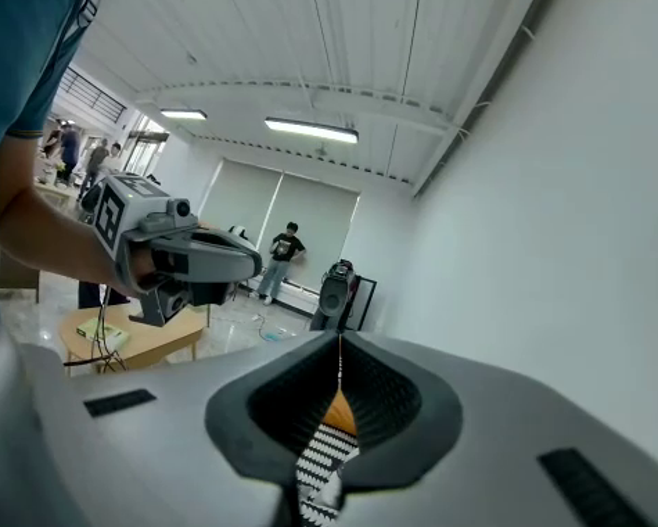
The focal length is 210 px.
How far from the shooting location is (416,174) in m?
2.859

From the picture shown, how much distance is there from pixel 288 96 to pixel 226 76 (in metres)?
0.900

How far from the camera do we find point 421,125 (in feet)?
5.029

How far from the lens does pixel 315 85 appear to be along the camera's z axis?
163.0 cm

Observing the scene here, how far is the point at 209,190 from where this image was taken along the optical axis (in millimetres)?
4172

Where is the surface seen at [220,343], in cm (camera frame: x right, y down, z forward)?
(-106.2, 80.2, 194.0)

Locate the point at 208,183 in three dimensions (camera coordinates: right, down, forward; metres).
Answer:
(-2.668, -1.666, 4.054)

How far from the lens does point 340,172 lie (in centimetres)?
351.9

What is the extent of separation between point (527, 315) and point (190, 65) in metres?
3.597

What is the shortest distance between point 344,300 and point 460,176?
5.555ft

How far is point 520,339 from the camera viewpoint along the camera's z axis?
52.2cm

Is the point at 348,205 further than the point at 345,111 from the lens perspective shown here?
Yes

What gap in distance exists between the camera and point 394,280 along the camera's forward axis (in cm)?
331.3

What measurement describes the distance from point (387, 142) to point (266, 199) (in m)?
2.576

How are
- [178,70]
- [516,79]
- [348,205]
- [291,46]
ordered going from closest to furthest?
1. [516,79]
2. [291,46]
3. [178,70]
4. [348,205]

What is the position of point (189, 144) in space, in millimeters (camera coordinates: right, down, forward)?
(-3541, -2805, 4187)

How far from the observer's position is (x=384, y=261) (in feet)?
11.058

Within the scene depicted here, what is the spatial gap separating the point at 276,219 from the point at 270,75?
8.375 feet

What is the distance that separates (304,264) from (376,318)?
1.560 meters

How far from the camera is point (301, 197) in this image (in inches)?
149.57

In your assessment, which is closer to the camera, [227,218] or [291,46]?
[291,46]

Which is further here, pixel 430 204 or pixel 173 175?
pixel 173 175

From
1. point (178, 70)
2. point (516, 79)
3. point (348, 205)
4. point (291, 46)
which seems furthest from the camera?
point (348, 205)
